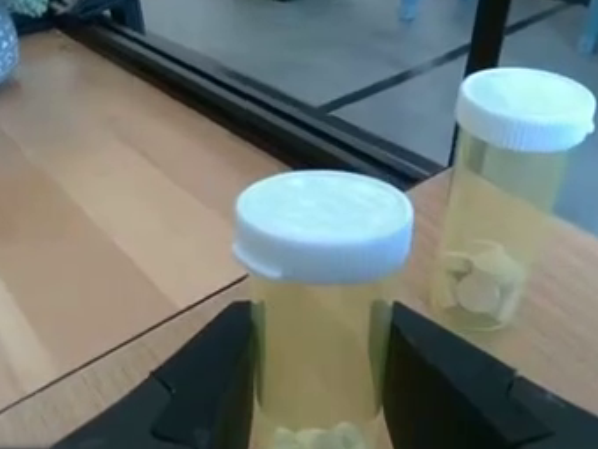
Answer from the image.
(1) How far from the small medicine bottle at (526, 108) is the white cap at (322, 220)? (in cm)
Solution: 5.9
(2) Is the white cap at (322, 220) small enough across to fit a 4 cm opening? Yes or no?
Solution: Yes
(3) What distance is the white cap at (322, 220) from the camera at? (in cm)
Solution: 7.8
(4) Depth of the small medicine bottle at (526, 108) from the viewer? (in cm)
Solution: 11.1
